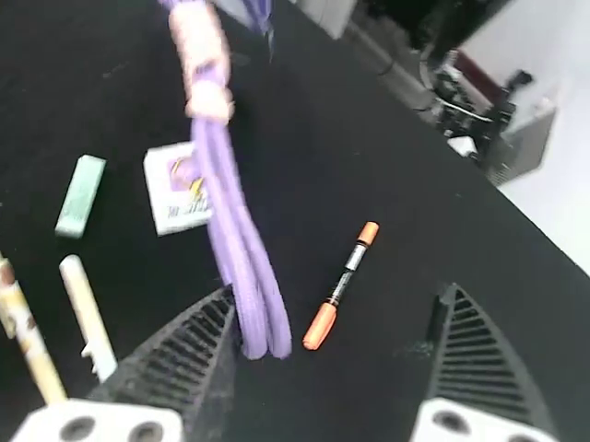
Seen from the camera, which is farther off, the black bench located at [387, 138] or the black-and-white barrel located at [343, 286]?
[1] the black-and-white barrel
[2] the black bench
[2] the black bench
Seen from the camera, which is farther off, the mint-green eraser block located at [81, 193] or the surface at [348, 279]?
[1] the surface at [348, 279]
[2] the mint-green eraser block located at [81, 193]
[1] the surface at [348, 279]
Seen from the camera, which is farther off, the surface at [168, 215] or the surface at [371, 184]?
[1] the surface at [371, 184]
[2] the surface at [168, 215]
[1] the surface at [371, 184]
